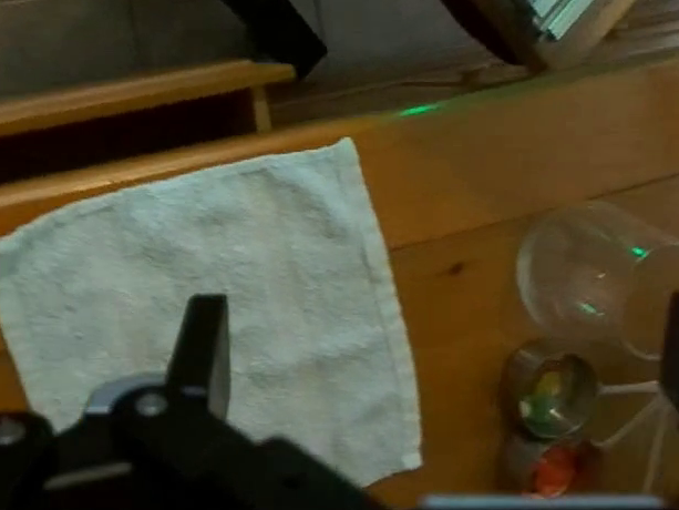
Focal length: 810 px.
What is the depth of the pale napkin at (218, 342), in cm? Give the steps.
Real size ≈ 23.2 cm
Opposite edges: (25, 390), (396, 299)
Apparent size = √((396 − 25)² + (390 − 299)²) = 382 px
Depth = focal length × real size / apparent size = 810 × 23.2 / 382 = 49.2 cm
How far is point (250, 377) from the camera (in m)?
0.497
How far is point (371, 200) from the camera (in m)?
0.516
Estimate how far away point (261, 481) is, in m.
0.091
